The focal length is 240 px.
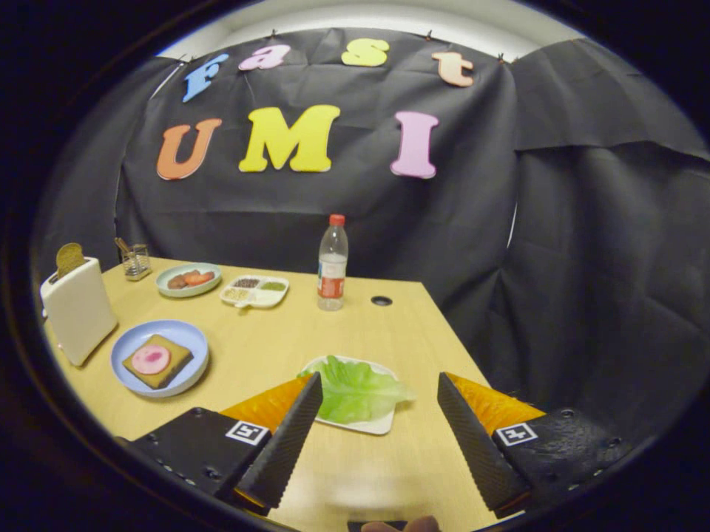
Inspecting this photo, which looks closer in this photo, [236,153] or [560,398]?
[560,398]

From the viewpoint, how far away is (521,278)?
0.709 meters

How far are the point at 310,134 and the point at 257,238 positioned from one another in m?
0.478

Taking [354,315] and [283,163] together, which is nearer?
[354,315]

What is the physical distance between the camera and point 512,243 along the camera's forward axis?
77.1 cm

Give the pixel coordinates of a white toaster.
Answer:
(78, 309)

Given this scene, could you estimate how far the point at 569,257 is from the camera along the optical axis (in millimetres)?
501

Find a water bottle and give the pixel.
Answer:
(332, 264)

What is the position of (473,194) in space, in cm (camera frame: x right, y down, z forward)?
(43.8, -31.6, 78.2)

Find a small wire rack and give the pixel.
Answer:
[134,261]

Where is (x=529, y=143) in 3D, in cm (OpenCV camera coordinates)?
(64.4, -56.2, 61.0)

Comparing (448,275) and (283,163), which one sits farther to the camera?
(448,275)

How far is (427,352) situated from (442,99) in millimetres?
985

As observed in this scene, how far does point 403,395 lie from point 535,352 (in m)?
0.640

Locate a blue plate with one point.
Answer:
[188, 340]

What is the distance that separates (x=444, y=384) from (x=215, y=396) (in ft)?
1.017

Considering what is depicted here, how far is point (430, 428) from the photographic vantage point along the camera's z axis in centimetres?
21.8

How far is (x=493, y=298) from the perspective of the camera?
85.5cm

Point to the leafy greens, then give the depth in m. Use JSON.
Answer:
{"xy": [356, 391], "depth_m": 0.278}

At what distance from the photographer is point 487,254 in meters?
0.830

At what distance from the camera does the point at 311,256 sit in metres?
0.873

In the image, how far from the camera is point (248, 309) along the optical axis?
0.495 metres

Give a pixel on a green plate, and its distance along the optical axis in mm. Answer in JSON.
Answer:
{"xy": [188, 279], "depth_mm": 565}
